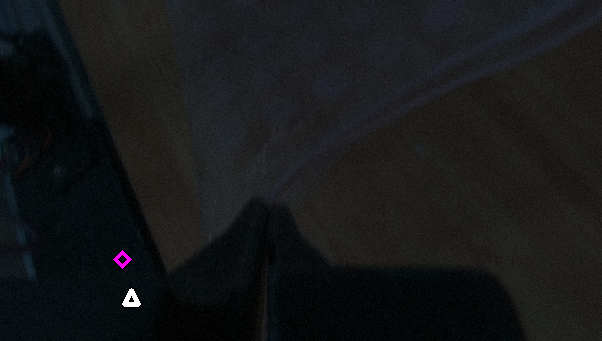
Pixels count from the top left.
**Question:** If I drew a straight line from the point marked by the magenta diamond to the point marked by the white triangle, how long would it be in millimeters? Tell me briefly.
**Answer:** My estimate is 331 mm.

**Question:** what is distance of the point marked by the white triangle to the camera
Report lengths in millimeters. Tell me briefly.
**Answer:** Depth: 34 mm.

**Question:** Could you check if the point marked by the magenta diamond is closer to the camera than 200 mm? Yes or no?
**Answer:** No.

